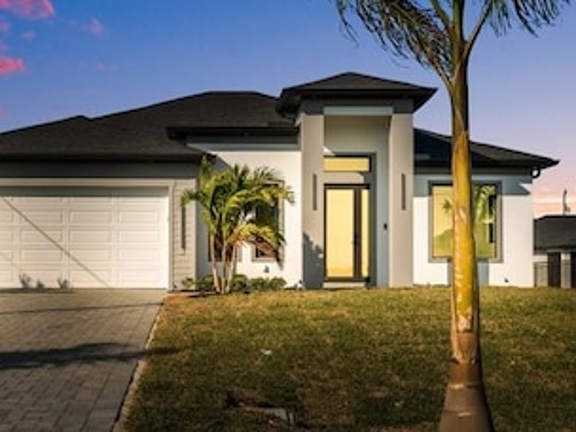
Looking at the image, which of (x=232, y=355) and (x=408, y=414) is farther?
(x=232, y=355)

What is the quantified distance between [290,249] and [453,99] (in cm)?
1373

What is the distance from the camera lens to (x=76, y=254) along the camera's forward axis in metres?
20.0

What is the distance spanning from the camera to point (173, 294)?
18511mm

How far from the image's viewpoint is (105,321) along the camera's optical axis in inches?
582

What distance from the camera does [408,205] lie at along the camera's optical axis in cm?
2045

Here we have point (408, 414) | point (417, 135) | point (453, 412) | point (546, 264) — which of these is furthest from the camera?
point (546, 264)

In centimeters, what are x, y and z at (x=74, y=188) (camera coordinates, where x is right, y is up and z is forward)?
(-522, 67, 2008)

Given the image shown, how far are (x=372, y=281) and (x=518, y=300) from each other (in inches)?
230

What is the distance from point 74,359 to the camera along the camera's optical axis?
447 inches

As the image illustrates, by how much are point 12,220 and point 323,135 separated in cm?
791

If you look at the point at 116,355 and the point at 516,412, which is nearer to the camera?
the point at 516,412

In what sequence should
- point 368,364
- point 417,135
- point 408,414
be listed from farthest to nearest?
point 417,135 → point 368,364 → point 408,414

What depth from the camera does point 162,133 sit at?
21885 millimetres

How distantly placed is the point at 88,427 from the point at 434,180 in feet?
51.9

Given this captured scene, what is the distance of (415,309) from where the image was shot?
14538 millimetres

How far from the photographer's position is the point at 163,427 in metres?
7.76

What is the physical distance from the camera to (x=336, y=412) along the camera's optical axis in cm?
914

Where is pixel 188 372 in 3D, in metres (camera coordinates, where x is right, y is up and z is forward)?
(-1.26, -1.98, 10.40)

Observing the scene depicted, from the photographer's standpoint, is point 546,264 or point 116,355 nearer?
point 116,355

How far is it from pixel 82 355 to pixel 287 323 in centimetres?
349

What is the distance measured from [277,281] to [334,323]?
19.2 feet

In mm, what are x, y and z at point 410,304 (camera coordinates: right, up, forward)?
(2166, -1582, 15080)
